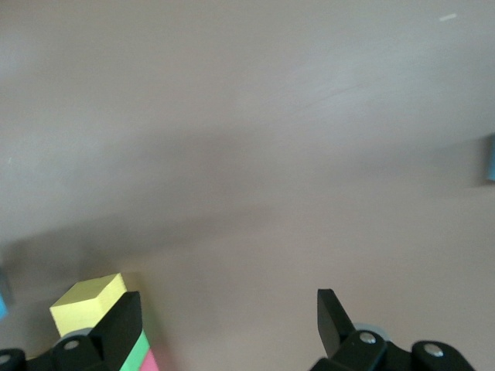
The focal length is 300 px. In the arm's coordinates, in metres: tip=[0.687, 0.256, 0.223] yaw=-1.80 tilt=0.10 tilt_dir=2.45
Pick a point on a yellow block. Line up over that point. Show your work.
Yellow block: at (80, 309)
Going straight down, the gripper lands at: (246, 198)
Gap right in the picture ≈ -0.197 m
Gap up in the picture ≈ -0.120 m
Picture right, in the arm's axes = (cos(yaw), sin(yaw)) = (cos(-1.80), sin(-1.80)) = (-0.227, -0.974)
Picture up, in the arm's axes = (-sin(yaw), cos(yaw)) = (0.974, -0.227)
Move = gap right · picture right + gap up · picture up = -0.197 · (-0.227, -0.974) + (-0.120) · (0.974, -0.227) = (-0.072, 0.219) m
Goal = tip + move = (0.687, 0.256) + (-0.072, 0.219) = (0.615, 0.475) m
Distance to move = √((-0.072)² + 0.219²) = 0.231 m
Lined up before moving (within 0.02 m)? 0.231 ≥ 0.02, so no
